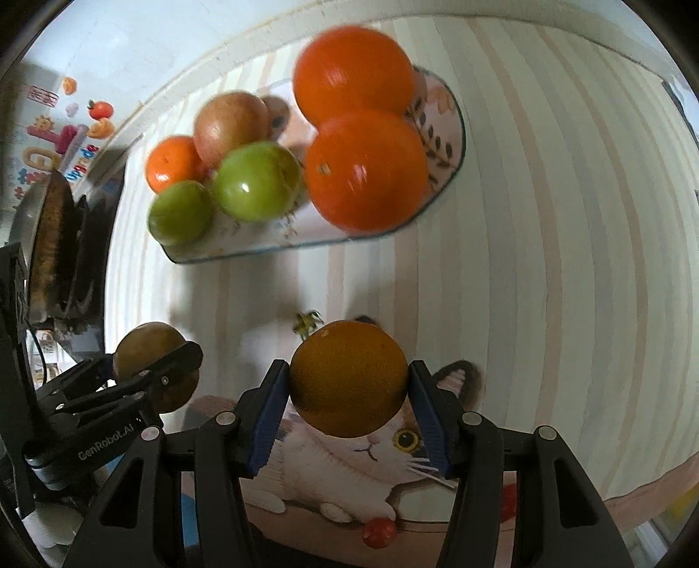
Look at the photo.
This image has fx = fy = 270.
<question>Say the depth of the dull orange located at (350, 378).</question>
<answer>9.2 centimetres</answer>
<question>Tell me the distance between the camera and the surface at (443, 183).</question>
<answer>12.8 centimetres</answer>
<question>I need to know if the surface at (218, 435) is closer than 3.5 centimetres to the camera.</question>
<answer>no</answer>
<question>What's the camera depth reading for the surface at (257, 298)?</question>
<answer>19.2 centimetres</answer>
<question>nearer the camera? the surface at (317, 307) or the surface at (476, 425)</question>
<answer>the surface at (476, 425)</answer>
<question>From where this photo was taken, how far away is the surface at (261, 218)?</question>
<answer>15.5 centimetres</answer>
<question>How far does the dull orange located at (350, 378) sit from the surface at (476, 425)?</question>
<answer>4.6 centimetres</answer>
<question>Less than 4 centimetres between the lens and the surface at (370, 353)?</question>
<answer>no</answer>
